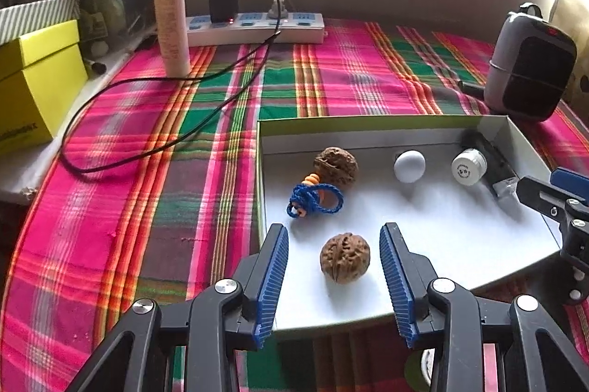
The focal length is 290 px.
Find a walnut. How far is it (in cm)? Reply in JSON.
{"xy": [345, 254], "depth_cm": 15.0}
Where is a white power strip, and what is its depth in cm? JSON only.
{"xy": [252, 28], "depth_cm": 36.5}
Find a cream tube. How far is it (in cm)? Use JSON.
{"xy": [169, 3], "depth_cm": 23.8}
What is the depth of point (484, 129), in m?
0.259
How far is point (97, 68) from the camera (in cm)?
30.4
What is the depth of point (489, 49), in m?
0.509
